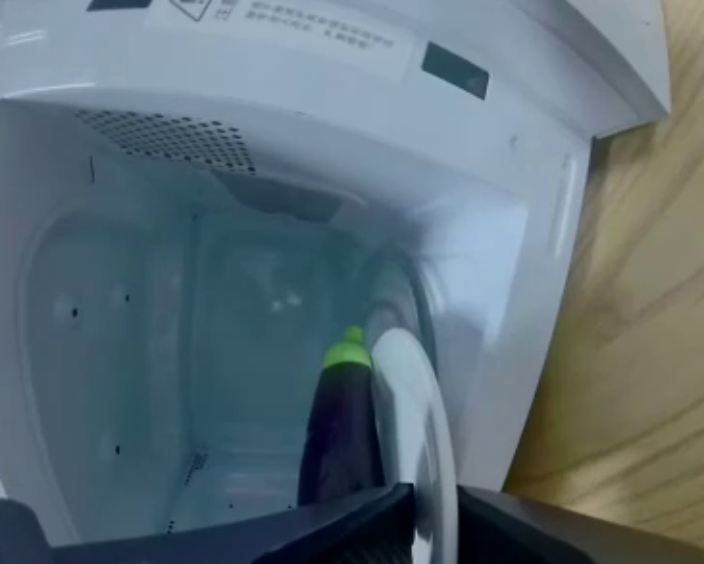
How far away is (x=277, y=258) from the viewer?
306 millimetres

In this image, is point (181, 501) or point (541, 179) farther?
point (181, 501)

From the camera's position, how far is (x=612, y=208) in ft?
0.313

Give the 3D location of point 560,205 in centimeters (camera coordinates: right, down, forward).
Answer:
(7.7, -3.3, 9.3)

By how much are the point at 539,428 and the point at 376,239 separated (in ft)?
0.587

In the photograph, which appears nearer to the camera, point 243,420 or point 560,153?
point 560,153

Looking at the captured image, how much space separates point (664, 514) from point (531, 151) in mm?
141

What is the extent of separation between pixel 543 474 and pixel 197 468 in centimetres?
34.9

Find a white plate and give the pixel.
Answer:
[418,428]

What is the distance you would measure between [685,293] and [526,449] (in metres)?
0.104

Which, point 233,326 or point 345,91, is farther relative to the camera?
point 233,326

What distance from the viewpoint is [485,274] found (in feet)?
0.363

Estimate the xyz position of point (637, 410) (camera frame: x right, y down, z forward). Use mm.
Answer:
(103, 44, 67)

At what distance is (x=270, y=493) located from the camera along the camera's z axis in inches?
11.09

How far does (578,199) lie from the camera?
0.094 metres

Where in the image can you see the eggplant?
(339, 432)

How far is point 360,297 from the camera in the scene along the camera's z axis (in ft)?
0.936

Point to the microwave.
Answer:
(266,77)

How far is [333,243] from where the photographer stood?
0.968ft

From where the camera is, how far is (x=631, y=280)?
0.270ft
